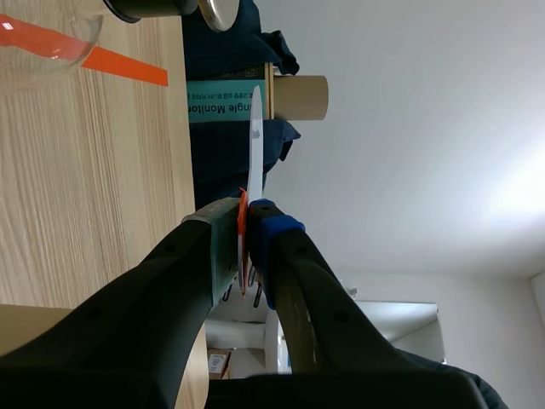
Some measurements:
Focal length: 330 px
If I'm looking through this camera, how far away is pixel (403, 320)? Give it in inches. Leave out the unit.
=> 96.4
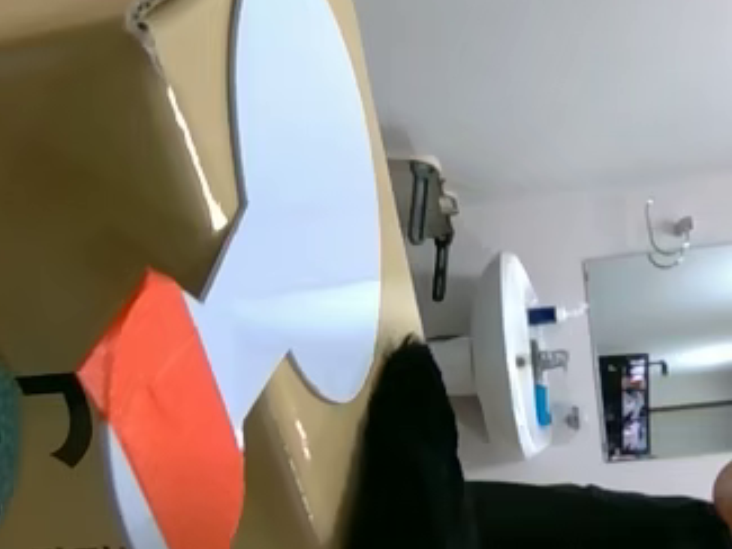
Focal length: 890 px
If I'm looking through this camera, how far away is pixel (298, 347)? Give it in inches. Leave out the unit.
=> 5.0
